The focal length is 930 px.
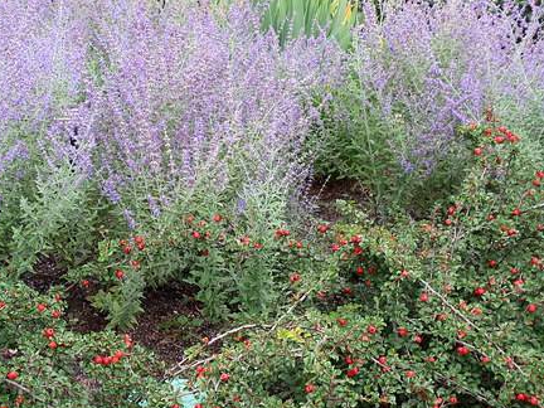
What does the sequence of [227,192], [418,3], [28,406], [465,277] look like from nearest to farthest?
[28,406]
[465,277]
[227,192]
[418,3]

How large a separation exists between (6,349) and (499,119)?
5.58 ft

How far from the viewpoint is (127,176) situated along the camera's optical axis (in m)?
3.16

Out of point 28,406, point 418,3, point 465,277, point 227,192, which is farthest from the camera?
point 418,3

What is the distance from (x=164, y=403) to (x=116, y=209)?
1.10m

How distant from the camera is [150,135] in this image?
2.95 metres

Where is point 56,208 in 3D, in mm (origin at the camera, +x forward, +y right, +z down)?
(2631, -615, 12)

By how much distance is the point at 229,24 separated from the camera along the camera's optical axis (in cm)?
423

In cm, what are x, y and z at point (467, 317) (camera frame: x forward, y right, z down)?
(228, 47, 27)

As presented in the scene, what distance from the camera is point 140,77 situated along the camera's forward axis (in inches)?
126

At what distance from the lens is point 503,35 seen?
3937 mm

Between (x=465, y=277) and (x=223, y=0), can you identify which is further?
(x=223, y=0)

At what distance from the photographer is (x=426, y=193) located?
11.5 feet

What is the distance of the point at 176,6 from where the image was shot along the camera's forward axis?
4.20 meters

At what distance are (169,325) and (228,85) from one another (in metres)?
0.87

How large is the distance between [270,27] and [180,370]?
2512 millimetres

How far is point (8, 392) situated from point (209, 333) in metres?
0.85

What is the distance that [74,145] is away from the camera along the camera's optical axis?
3.55 meters

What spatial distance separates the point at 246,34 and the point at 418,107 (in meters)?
1.08

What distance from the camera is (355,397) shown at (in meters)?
2.09

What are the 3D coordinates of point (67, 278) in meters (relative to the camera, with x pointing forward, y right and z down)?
(2.92, -0.65, 0.24)

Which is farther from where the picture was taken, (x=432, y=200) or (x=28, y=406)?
(x=432, y=200)
